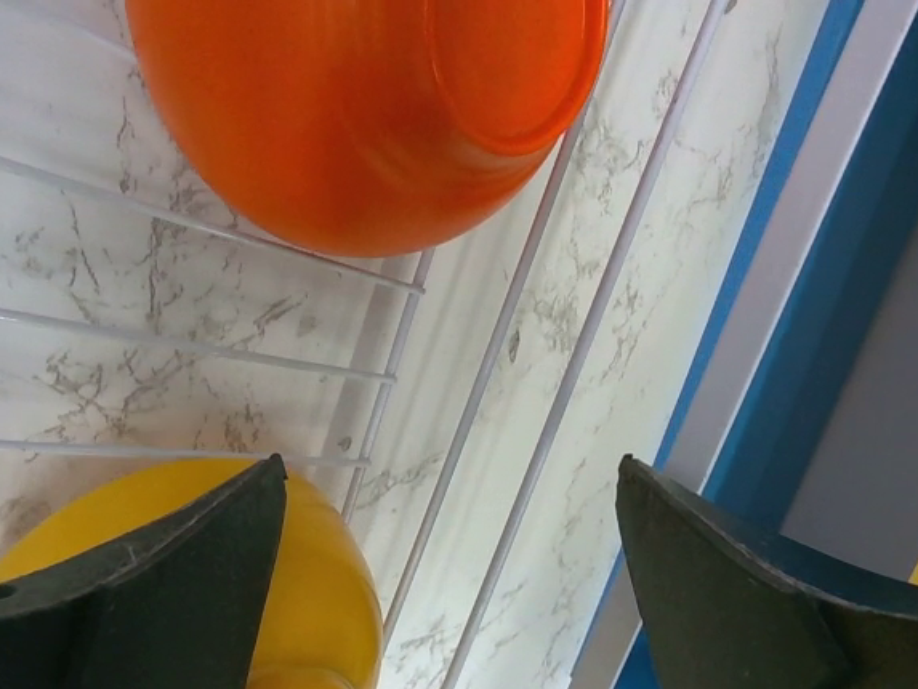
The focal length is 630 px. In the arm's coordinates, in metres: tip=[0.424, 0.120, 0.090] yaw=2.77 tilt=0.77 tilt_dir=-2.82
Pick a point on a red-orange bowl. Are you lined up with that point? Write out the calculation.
Red-orange bowl: pixel (370, 127)
Spot straight below the gripper: (308, 376)
Error right in the picture ≈ -0.013 m (measured in the arm's xy plane; from this camera angle, the point appears right of the landing spot)
Error up in the picture ≈ 0.077 m
Picture right, in the arm's axes = (cos(yaw), sin(yaw)) = (cos(2.77), sin(2.77)) = (-0.932, 0.363)
Picture up, in the arm's axes = (-sin(yaw), cos(yaw)) = (-0.363, -0.932)
Move = error right × picture right + error up × picture up = -0.013 × (-0.932, 0.363) + 0.077 × (-0.363, -0.932) = (-0.016, -0.076) m
New position = tip + move = (0.424, 0.120) + (-0.016, -0.076) = (0.408, 0.044) m
Distance to move = √((-0.016)² + (-0.076)²) = 0.078 m
Lined up (within 0.02 m)? 0.078 ≥ 0.02, so no
